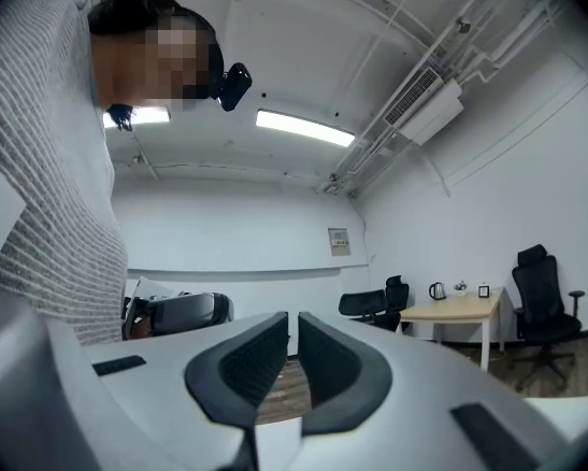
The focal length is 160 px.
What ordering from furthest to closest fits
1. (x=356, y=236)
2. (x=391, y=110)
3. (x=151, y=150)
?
(x=356, y=236)
(x=151, y=150)
(x=391, y=110)

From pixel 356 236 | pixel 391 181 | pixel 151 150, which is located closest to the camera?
pixel 151 150

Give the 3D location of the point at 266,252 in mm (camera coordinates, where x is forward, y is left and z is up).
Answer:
(2573, 450, -269)

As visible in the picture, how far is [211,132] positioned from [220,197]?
3.419ft

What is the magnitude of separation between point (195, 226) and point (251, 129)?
1.694m

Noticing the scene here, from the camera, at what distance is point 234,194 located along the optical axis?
8.737ft

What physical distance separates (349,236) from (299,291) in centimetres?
153.1

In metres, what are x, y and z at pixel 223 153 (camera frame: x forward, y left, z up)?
(2.325, 1.141, 1.339)

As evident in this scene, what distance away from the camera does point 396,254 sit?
2576 mm

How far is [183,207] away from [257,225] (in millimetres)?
1280

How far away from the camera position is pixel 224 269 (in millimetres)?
2283

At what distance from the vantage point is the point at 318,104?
1845 mm

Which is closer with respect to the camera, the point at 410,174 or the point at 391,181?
the point at 410,174

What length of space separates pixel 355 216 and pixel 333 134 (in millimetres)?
2051

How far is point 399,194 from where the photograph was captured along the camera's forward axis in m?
2.509

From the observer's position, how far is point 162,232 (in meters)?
2.092

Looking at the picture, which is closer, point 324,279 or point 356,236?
point 324,279

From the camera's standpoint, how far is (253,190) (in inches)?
110.24

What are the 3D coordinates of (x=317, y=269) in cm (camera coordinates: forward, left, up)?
(282.1, -42.0, -59.9)

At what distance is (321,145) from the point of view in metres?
2.487

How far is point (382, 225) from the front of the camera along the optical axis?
2893mm

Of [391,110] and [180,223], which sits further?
[180,223]

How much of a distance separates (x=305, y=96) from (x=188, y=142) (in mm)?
1813
